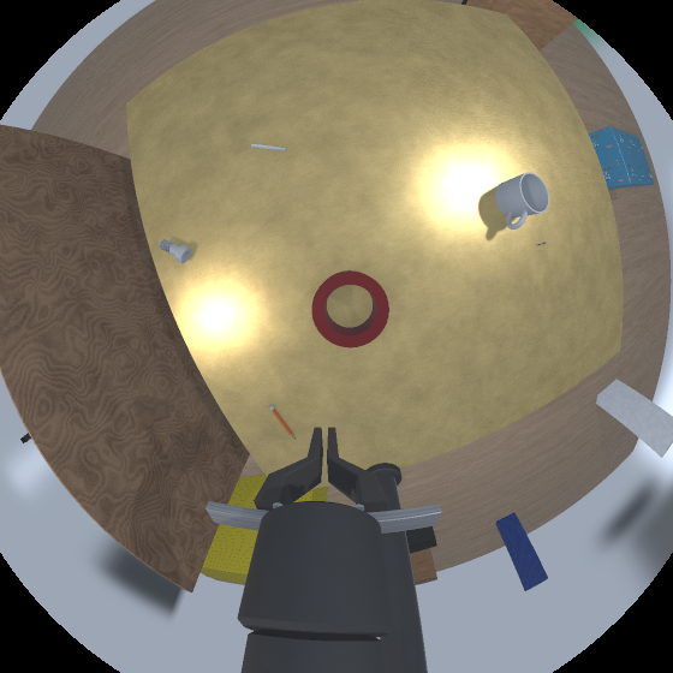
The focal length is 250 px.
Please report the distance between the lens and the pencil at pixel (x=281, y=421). about 46.7 cm
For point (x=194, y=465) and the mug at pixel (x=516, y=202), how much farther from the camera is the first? about 22.6 cm
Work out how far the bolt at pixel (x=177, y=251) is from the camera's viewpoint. about 35.3 cm
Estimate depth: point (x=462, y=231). about 36.2 cm
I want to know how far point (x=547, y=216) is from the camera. about 33.6 cm
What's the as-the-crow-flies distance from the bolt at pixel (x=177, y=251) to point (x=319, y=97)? about 37.3 cm
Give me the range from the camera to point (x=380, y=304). about 35.6 cm
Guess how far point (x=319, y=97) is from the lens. about 29.5 cm
